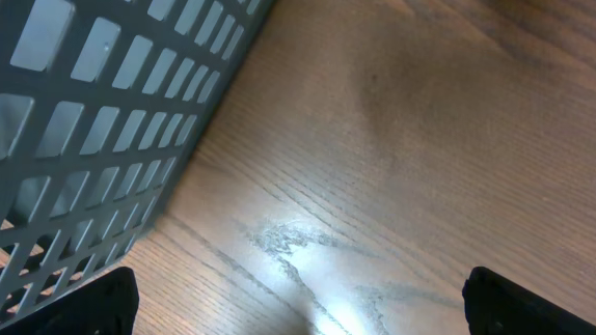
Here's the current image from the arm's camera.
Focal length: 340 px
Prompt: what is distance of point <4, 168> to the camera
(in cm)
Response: 12.5

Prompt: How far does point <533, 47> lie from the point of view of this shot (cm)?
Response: 25.0

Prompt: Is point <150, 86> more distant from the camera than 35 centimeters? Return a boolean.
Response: false

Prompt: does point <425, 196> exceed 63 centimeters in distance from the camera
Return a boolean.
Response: false

